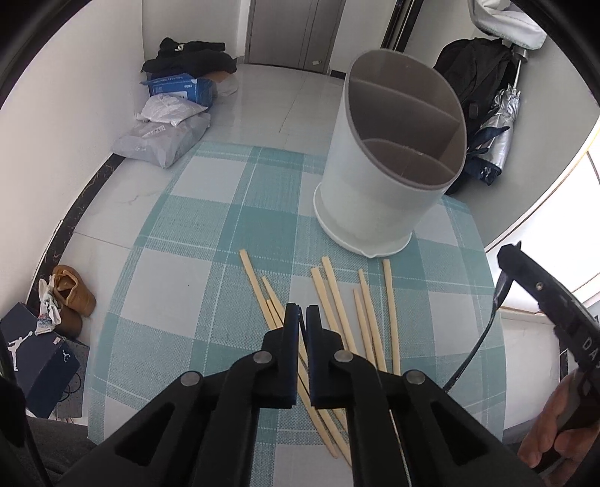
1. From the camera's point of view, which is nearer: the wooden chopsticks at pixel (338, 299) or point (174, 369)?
Closer: point (174, 369)
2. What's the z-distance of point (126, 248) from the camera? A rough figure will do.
Approximately 0.61 meters.
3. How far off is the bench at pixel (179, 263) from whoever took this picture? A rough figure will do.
Looks like 0.19 meters.
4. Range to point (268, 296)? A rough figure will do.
0.19 meters.
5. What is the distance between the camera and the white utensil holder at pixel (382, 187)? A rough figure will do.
Around 0.15 meters.
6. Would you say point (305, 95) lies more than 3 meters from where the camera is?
no
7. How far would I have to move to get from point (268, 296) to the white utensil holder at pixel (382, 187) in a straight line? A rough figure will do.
The distance is about 0.12 meters.
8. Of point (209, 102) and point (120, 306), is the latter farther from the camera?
no
